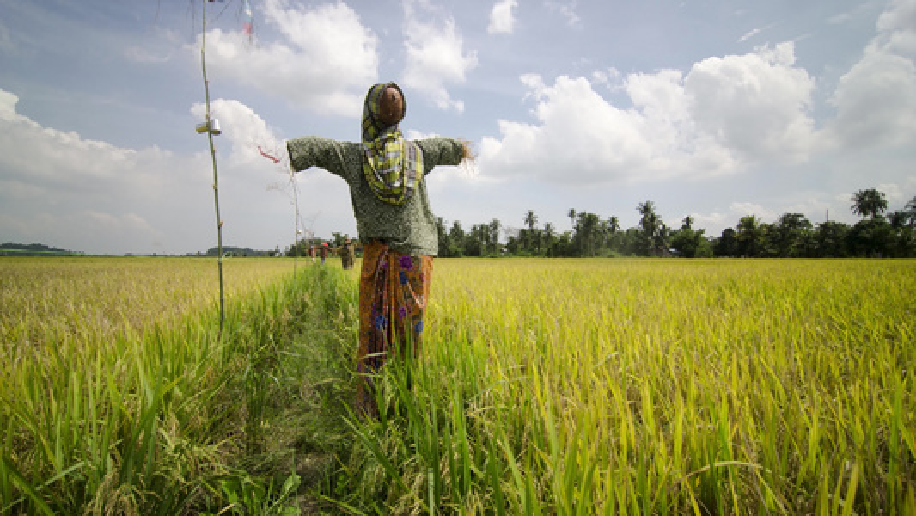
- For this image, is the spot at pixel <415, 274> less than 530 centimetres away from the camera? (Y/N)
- Y
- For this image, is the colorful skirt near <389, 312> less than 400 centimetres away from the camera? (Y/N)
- Y
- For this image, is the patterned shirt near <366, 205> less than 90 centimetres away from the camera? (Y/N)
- N
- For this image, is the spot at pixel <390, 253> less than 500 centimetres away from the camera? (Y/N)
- Y
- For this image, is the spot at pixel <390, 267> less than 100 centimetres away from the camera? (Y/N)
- N
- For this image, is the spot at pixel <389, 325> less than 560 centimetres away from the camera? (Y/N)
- Y
